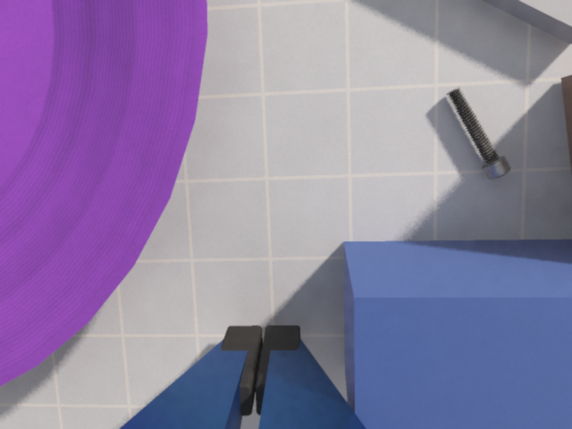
The block @ 458,333 sits 8.0 centimeters from the camera.
Comparing how far the surface at 62,365 and the bolt @ 479,137 are from the camera, the nearer is the bolt @ 479,137.
The depth of the surface at 307,164 is 12.8 centimeters.
The picture puts the surface at 8,75 at a depth of 12.7 centimeters.
Between the surface at 25,62 and the surface at 409,351, the nearer to the camera turns out to be the surface at 409,351.
The picture puts the surface at 180,281 at a depth of 13.6 centimeters.
